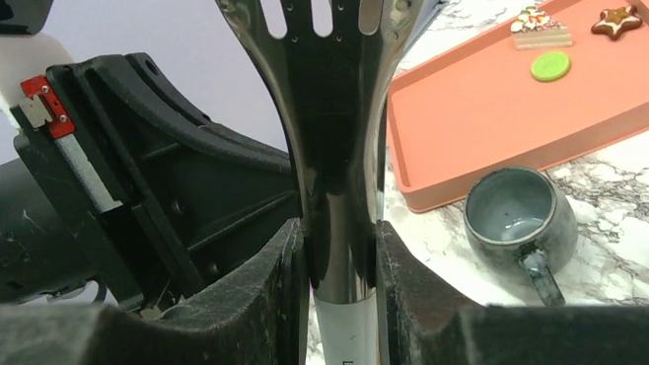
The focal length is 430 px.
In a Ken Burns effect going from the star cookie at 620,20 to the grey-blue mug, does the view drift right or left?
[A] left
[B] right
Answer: A
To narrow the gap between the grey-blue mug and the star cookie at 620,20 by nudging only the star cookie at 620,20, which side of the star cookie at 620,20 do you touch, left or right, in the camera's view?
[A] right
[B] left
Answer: A
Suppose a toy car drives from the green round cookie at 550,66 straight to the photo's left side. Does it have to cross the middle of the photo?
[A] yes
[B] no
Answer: A
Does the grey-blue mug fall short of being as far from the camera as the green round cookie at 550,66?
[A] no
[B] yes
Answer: B
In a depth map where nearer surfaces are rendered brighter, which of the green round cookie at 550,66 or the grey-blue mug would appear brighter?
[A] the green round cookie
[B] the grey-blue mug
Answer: B
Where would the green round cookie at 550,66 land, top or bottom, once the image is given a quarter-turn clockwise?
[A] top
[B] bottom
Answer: B
